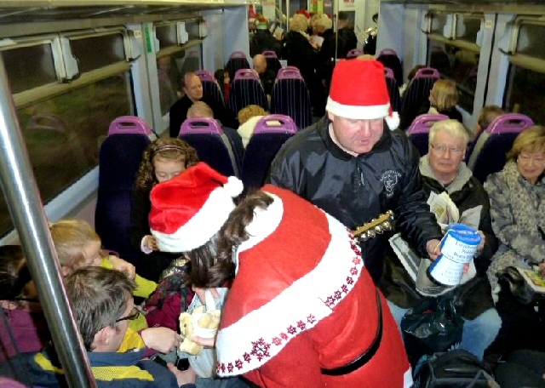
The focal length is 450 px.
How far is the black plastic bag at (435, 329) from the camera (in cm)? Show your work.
Edge pixels: (404, 341), (462, 318)
Real span ≈ 28.9 cm
Span in the image = sqrt((462 - 404)^2 + (341 - 318)^2) = 62 px
Distance from the camera = focal length * real span / span in the image = 450 * 28.9 / 62 = 209.8 cm
